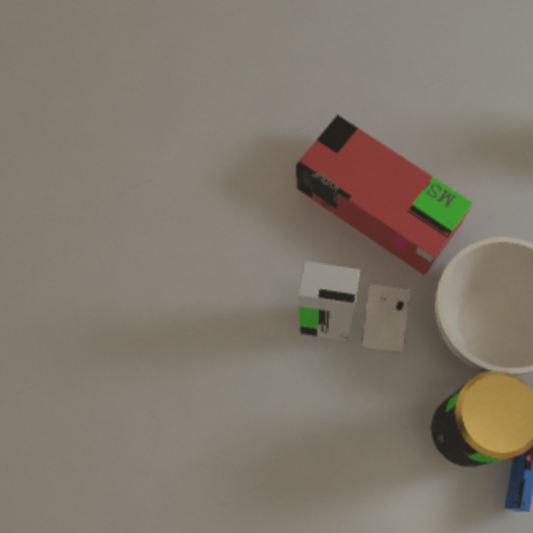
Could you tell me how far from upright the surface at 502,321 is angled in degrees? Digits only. 90
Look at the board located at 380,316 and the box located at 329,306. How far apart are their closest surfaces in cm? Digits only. 1.3
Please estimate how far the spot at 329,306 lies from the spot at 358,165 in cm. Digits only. 16.6
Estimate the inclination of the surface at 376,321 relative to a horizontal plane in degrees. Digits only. 0
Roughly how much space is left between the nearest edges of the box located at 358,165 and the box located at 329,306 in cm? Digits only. 7.2
